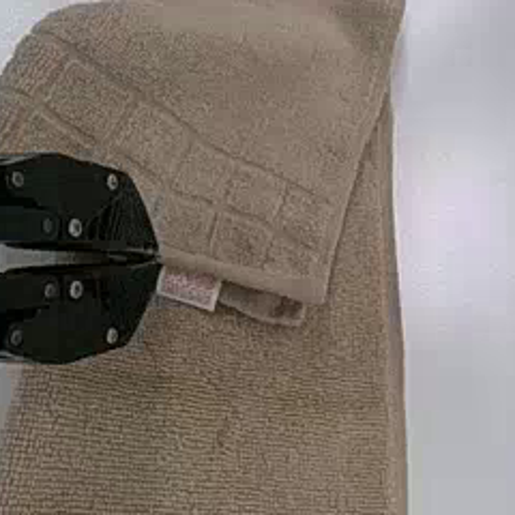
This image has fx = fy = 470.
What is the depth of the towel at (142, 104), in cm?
22.4
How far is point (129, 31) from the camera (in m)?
0.228
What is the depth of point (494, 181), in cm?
33.0
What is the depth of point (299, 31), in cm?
28.9
